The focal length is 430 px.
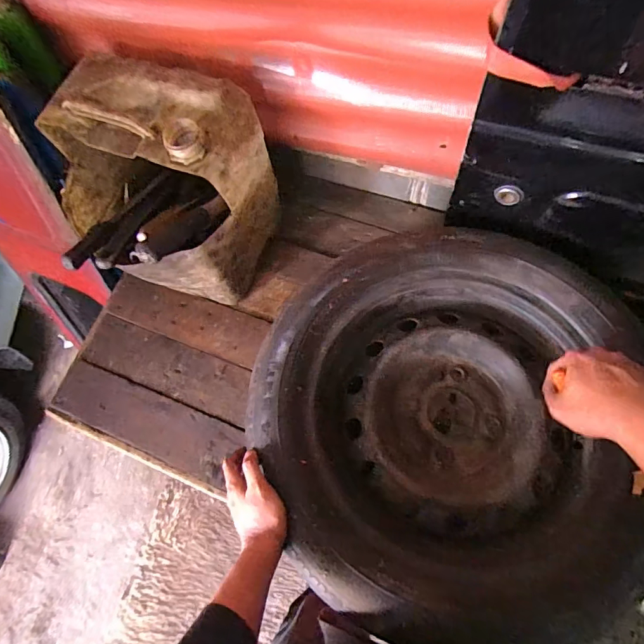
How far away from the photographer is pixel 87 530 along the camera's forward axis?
4.506 ft

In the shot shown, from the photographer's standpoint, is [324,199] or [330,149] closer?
[330,149]

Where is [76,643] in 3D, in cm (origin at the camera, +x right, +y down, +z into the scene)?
(-72.6, 95.1, 127.9)

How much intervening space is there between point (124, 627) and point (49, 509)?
1.577 ft

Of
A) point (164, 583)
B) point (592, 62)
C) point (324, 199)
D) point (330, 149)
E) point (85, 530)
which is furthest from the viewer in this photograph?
point (85, 530)

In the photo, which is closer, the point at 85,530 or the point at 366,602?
the point at 366,602

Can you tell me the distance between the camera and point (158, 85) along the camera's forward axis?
62.3cm

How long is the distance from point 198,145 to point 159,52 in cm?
17.7

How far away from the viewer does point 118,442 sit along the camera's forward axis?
0.746 meters

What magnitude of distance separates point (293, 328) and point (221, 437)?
265 mm

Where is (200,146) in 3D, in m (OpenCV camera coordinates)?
(-0.164, -0.237, 0.584)

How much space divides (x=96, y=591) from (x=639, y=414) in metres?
1.560

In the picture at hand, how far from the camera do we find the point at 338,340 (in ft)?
1.992

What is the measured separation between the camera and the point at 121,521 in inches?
53.59

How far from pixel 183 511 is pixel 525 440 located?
107.9cm

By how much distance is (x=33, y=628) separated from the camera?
130.1 centimetres

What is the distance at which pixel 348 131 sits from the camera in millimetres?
697

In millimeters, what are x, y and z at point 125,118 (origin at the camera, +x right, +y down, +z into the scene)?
(-274, -283, 603)

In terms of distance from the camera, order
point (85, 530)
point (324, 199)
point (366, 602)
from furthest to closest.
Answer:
point (85, 530) → point (324, 199) → point (366, 602)

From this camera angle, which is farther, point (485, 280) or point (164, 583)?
point (164, 583)

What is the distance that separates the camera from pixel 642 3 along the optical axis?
1.163 ft

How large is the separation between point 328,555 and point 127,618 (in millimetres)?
1037

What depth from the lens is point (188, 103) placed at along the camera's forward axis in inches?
23.73
